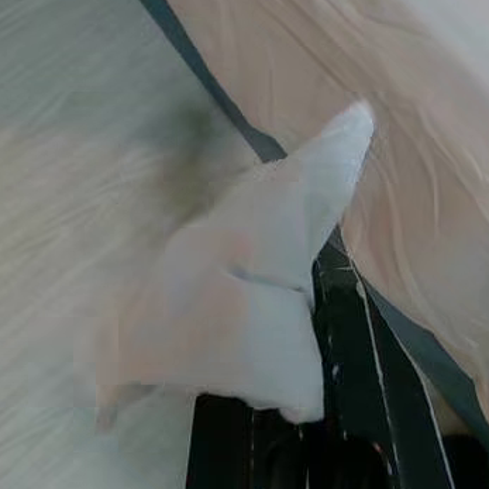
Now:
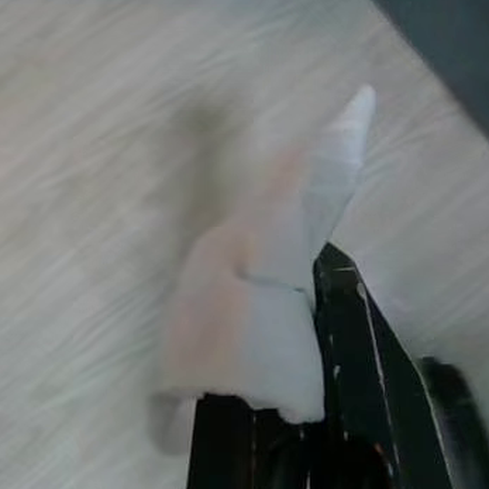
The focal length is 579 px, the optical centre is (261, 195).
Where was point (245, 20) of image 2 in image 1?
[139, 149]
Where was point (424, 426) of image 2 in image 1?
on the gripper
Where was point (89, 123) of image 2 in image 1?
[3, 235]
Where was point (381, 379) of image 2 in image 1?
on the gripper
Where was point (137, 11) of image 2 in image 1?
[48, 140]
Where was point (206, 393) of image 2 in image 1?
on the gripper
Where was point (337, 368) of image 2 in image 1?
on the gripper
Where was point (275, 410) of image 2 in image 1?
on the gripper
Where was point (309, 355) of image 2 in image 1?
on the gripper
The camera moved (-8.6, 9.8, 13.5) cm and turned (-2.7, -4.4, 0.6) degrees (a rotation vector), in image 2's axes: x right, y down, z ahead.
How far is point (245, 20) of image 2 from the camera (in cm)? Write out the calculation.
Match in image 1: (139, 149)
Lens distortion: small
Without the rotation = (139, 149) rotated by (2.7, 4.4, -0.6) degrees = (184, 123)
Shift in y = 123 - 20 = 103 px
Pixels from centre = 123 - 195 = -72 px
Depth = (focal length * move down - pixels from centre * move ahead) / shift = (579 * 9.8 - (-72) * 13.5) / 103 = (5674.2 - (-972)) / 103 = 6646.2 / 103 = 64.5 cm
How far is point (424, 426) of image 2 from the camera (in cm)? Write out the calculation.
Match in image 1: it moves with the camera, so can't triangulate
Estimated depth ≈ 6.6 cm
